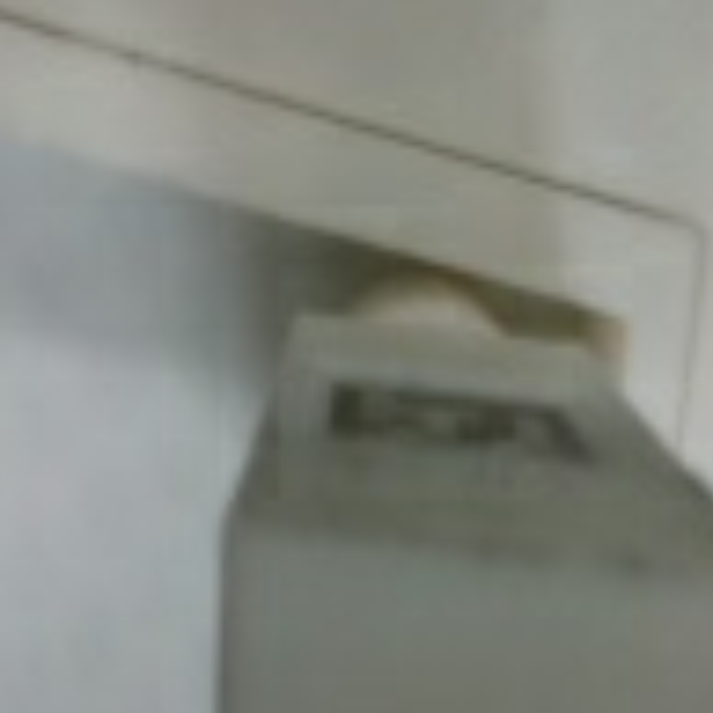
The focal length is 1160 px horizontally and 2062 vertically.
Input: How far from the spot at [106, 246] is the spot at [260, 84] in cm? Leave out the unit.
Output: 3.5
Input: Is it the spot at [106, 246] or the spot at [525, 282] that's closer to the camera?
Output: spot at [525, 282]
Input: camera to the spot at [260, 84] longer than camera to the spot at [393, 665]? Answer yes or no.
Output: yes
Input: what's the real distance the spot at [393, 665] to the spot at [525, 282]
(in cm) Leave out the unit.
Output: 6.5
